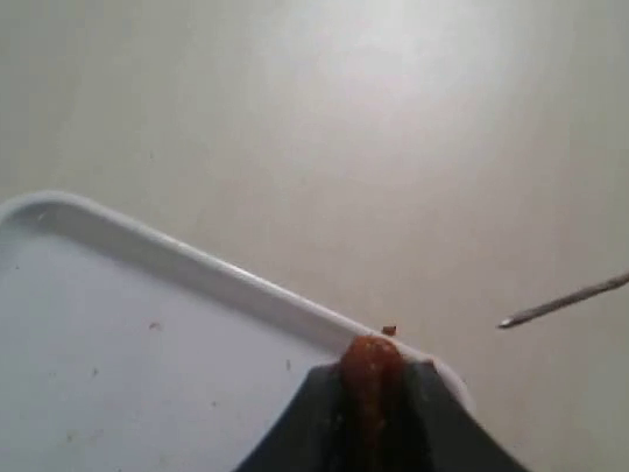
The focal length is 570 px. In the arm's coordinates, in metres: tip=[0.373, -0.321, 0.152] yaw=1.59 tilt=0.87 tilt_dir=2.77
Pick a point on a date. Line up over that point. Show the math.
Date: at (373, 408)
Where the gripper would land: (370, 406)
Error right in the picture ≈ -0.004 m
Error up in the picture ≈ -0.003 m
Picture right, in the arm's axes = (cos(yaw), sin(yaw)) = (cos(1.59), sin(1.59)) = (-0.019, 1.000)
Picture up, in the arm's axes = (-sin(yaw), cos(yaw)) = (-1.000, -0.019)
Move = error right × picture right + error up × picture up = -0.004 × (-0.019, 1.000) + (-0.003) × (-1.000, -0.019) = (0.003, -0.004) m
Target = tip + move = (0.373, -0.321) + (0.003, -0.004) = (0.376, -0.325) m
Distance to move = √(0.003² + (-0.004)²) = 0.005 m
Lined up to begin with (within 0.02 m)? 0.005 < 0.02, so yes
